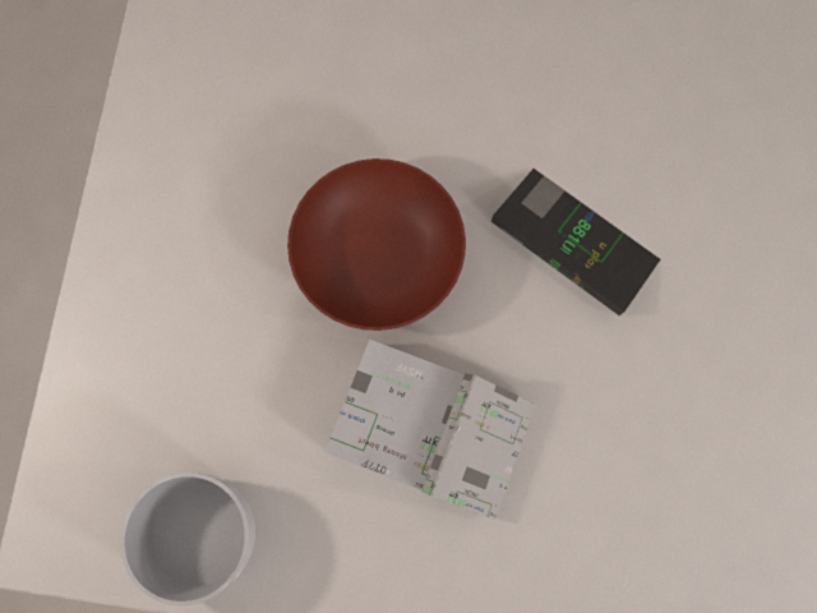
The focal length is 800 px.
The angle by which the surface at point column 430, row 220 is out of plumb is 50 degrees.
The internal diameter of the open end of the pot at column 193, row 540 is 9.8 centimeters.
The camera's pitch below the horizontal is 78 degrees.
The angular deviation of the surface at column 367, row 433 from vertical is 90 degrees.
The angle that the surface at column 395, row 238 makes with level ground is 0 degrees.
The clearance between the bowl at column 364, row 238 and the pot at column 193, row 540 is 16.6 centimeters.
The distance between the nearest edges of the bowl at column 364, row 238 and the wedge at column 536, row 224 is 3.8 centimeters.
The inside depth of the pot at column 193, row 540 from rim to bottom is 5.6 centimeters.
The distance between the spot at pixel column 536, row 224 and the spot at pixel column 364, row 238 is 16.3 centimeters.
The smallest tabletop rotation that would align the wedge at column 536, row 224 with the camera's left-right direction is 38 degrees.
